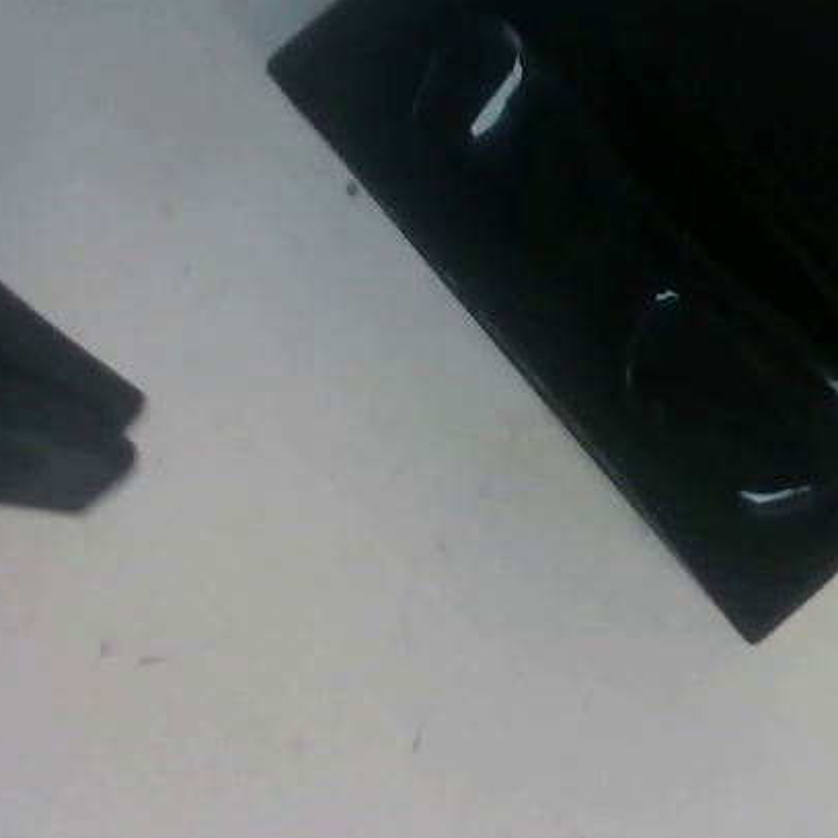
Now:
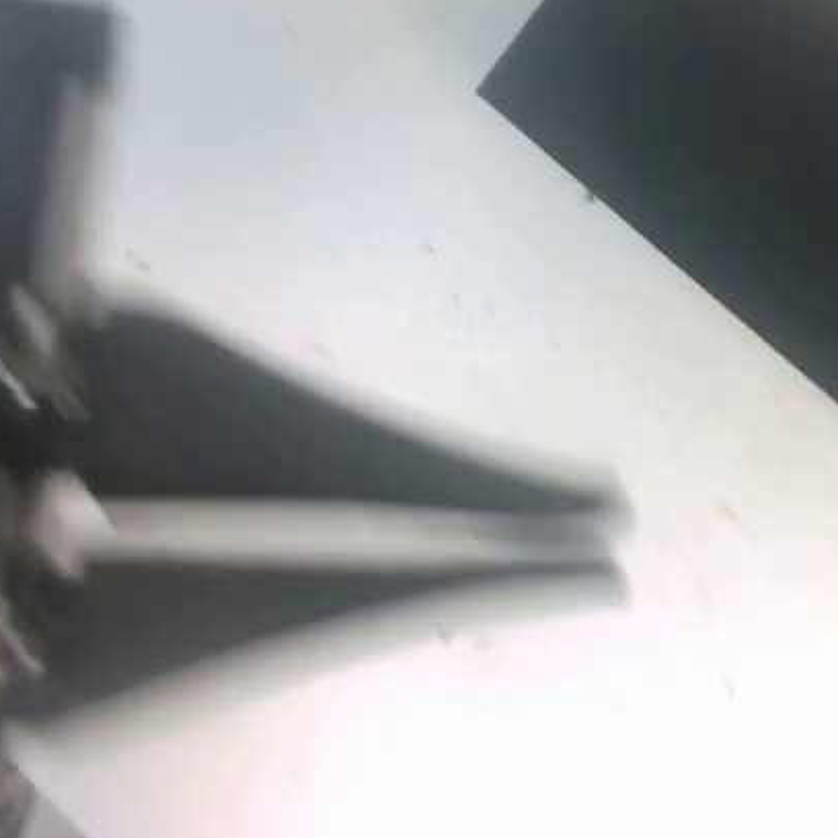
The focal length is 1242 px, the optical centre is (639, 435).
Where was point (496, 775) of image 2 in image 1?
[133, 808]
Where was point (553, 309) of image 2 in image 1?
[297, 303]
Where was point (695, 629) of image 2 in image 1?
[390, 671]
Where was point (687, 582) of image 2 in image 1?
[390, 618]
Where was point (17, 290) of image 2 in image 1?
out of view
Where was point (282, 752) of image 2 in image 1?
out of view
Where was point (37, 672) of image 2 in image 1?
out of view
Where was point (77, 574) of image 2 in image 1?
out of view
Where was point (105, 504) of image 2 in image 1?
out of view
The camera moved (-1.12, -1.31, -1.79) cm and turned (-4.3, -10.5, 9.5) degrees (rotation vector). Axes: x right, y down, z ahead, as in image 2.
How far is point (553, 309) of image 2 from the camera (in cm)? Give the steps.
In image 1: (297, 303)
Lens distortion: small
Without the rotation = (297, 303) rotated by (4.3, 10.5, -9.5) degrees = (506, 253)
Disparity in y = 253 - 309 = -56 px
Pixels from centre = 253 - 435 = -182 px
Depth = (focal length * move down - pixels from centre * move ahead) / disparity = (1242 * (-1.31) - (-182) * (-1.79)) / (-56) = (-1627.02 - 325.78) / (-56) = -1952.8 / (-56) = 34.9 cm
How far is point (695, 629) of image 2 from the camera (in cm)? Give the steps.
In image 1: (390, 671)
Lens distortion: small
Without the rotation = (390, 671) rotated by (4.3, 10.5, -9.5) degrees = (655, 591)
Disparity in x = 655 - 695 = -40 px
Pixels from centre = 655 - 639 = 16 px
Depth = (focal length * move right - pixels from centre * move ahead) / disparity = (1242 * (-1.12) - 16 * (-1.79)) / (-40) = (-1391.04 - (-28.64)) / (-40) = -1362.4 / (-40) = 34.1 cm
